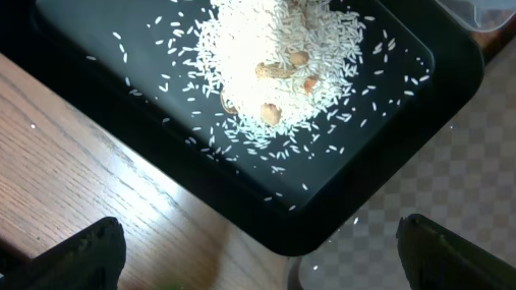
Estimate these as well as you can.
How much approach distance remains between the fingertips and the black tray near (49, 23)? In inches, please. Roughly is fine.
7
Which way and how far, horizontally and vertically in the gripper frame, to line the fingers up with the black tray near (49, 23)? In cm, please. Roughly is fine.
15 left, 3 up
